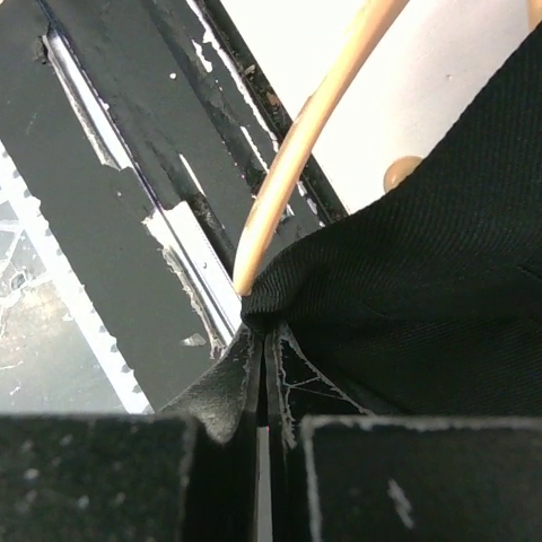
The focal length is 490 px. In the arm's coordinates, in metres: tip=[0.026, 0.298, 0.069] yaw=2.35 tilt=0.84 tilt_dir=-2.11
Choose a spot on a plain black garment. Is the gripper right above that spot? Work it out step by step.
Plain black garment: pixel (530, 290)
Going straight down, the gripper lands at: (303, 302)
Offset right in the picture ≈ 0.086 m
Offset up in the picture ≈ 0.008 m
Picture right, in the arm's axes = (cos(yaw), sin(yaw)) = (cos(2.35), sin(2.35)) = (-0.703, 0.711)
Picture up, in the arm's axes = (-sin(yaw), cos(yaw)) = (-0.711, -0.703)
Move = offset right · picture right + offset up · picture up = 0.086 · (-0.703, 0.711) + 0.008 · (-0.711, -0.703) = (-0.066, 0.056) m
New position = tip + move = (0.026, 0.298) + (-0.066, 0.056) = (-0.040, 0.354) m
Length of the move = √((-0.066)² + 0.056²) = 0.087 m
Lined up (within 0.02 m)? 0.087 ≥ 0.02, so no
